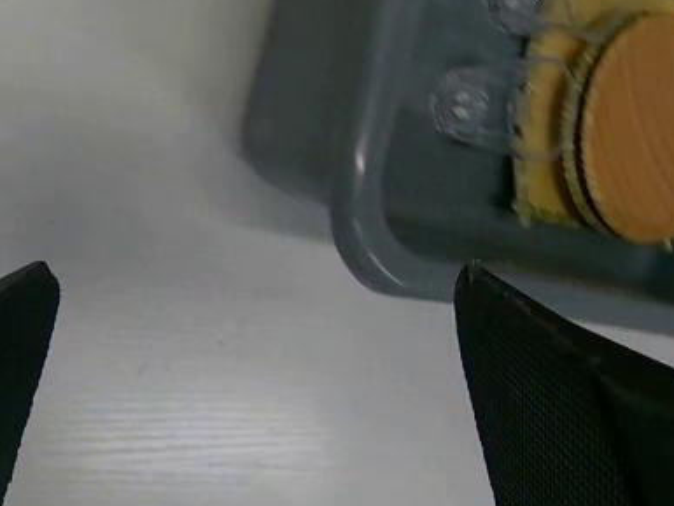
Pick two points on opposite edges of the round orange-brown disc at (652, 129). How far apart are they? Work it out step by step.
Actual size ≈ 18.0 cm
Edge pixels: (652, 14), (652, 242)
Size in pixels = 242 − 14 = 228 px
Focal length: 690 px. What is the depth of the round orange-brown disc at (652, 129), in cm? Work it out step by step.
Distance from the camera = focal length × actual size ÷ size in pixels = 690 × 18.0 ÷ 228 = 54.5 cm
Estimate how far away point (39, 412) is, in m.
0.352
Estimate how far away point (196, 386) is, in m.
0.400
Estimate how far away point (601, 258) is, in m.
0.577
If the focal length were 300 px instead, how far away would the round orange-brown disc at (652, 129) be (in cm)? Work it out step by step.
Distance from the camera = focal length × actual size ÷ size in pixels = 300 × 18.0 ÷ 228 = 23.7 cm
